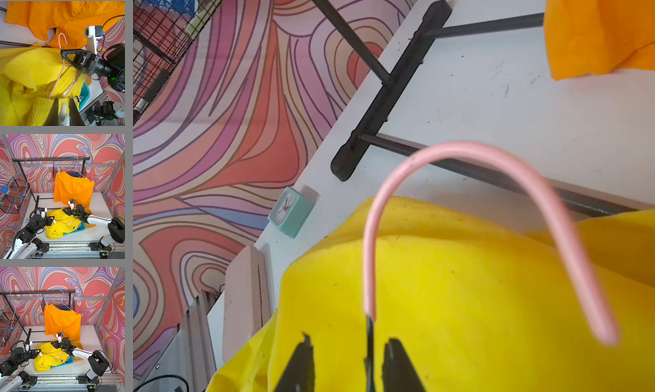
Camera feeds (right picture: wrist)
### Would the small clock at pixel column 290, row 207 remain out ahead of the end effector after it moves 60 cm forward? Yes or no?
No

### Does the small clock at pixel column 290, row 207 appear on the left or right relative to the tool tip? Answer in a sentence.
That's left.

